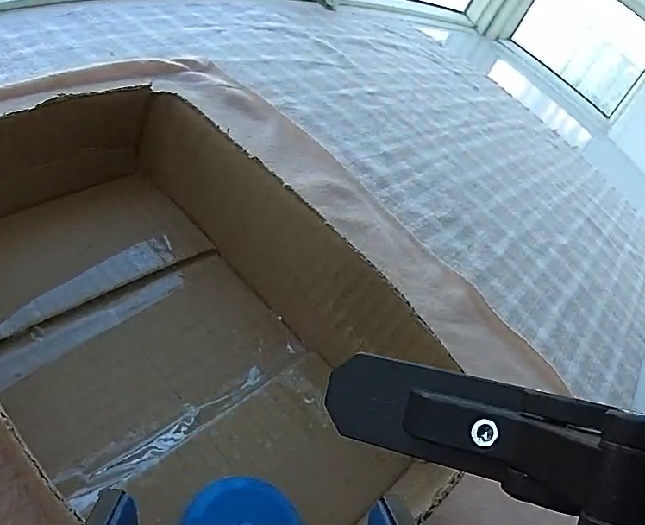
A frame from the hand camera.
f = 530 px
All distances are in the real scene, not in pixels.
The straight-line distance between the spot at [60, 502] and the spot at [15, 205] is 19.4 cm.
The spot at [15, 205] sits 25.9 cm from the camera.
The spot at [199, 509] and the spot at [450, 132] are 55.8 cm apart.
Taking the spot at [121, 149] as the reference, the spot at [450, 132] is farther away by 32.9 cm.
